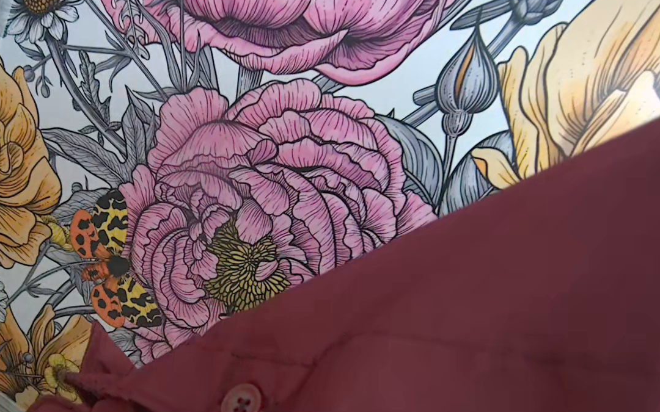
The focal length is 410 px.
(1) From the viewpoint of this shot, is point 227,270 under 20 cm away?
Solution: nope
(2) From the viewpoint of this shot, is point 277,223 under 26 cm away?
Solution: nope
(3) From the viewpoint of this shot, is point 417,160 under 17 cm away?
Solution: nope
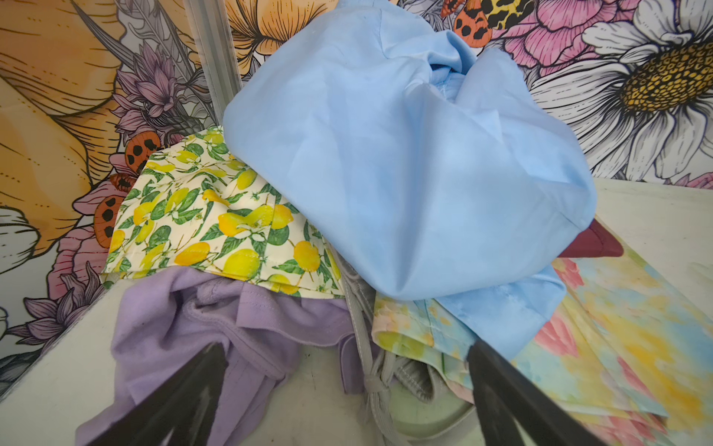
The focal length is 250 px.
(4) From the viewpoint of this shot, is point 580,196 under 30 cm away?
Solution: yep
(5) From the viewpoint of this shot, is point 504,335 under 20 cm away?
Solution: yep
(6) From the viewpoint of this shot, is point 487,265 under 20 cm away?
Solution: yep
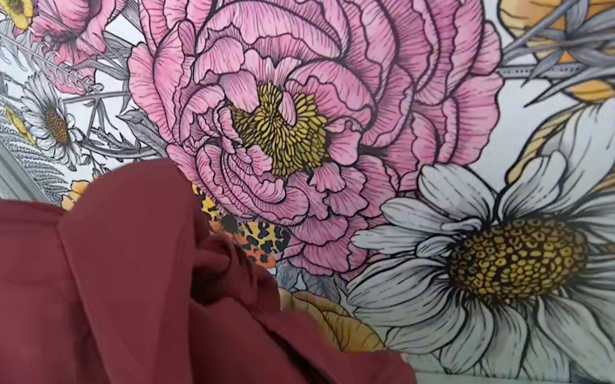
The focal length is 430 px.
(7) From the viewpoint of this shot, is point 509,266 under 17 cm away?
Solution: nope
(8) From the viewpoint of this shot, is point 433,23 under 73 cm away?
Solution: yep
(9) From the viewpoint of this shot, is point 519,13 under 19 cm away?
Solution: nope
